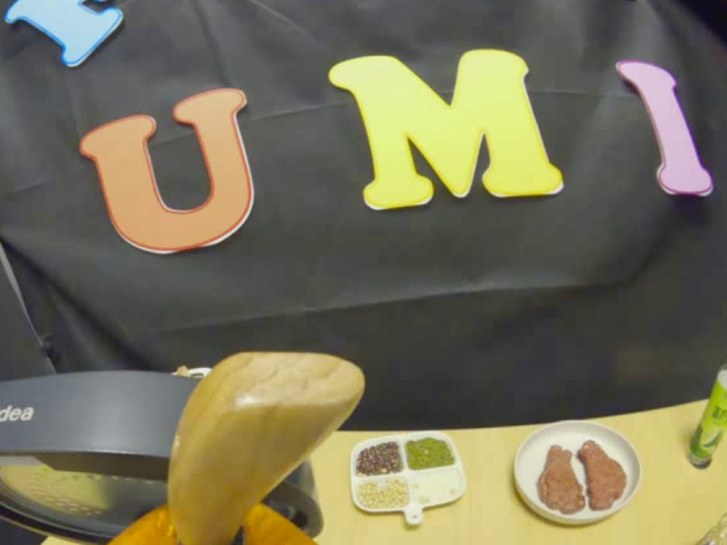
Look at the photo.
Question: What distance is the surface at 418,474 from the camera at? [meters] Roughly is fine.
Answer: 0.52 m.

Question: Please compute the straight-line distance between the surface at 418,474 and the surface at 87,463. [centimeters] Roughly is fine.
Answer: 53 cm.

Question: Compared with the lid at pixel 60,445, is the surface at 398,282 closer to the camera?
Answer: No.

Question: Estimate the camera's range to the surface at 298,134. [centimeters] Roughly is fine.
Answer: 66 cm.

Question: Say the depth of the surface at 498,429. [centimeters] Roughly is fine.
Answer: 62 cm.

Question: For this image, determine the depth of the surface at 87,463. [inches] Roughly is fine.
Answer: 3 in.

